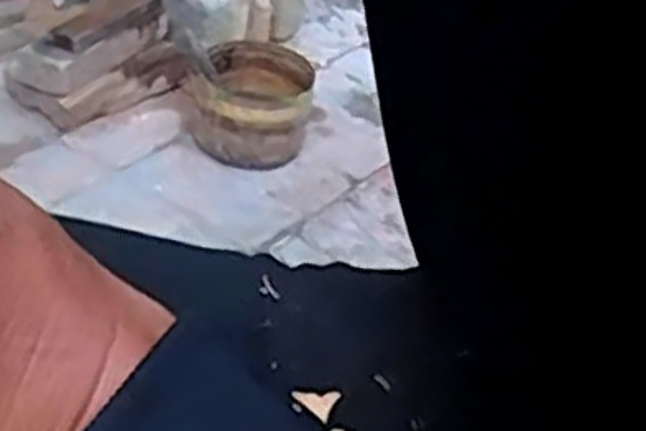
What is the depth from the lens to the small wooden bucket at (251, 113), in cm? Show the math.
Edge pixels: (187, 88), (314, 88)
Actual size across the line of sight: about 17.7 cm
Apparent size = 314 - 187 = 127 px
Focal length: about 1030 px
Depth = focal length * actual size / apparent size = 1030 * 17.7 / 127 = 143.6 cm
